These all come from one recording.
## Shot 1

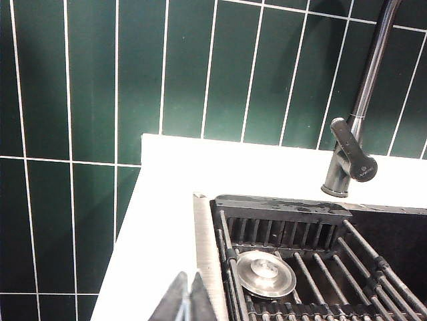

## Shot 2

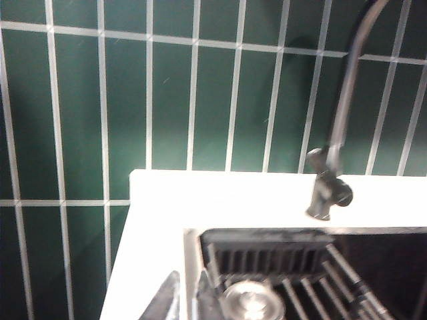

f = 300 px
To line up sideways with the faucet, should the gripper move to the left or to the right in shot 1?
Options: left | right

right

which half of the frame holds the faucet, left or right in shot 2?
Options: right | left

right

